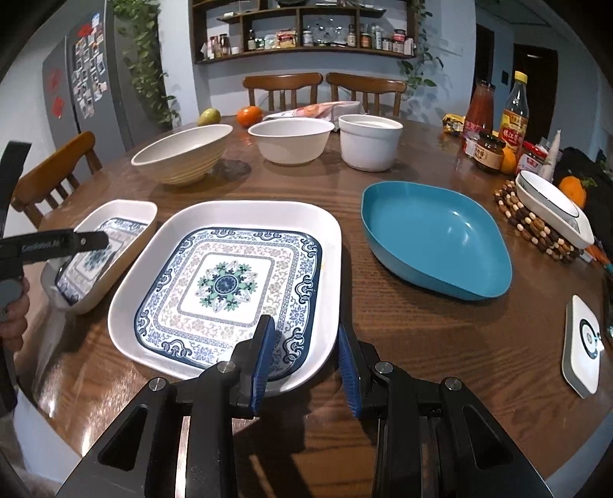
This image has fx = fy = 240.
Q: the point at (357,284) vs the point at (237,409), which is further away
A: The point at (357,284) is further.
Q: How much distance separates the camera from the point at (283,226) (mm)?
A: Approximately 187 mm.
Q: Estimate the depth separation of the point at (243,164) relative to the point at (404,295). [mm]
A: I'd say 158 mm.
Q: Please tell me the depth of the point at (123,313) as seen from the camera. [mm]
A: I'd estimate 119 mm.
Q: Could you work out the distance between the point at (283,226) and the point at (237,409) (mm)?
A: That's roughly 145 mm.
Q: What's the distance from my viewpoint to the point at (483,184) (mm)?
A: It's about 274 mm away.
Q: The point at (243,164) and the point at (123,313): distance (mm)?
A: 250 mm or so.
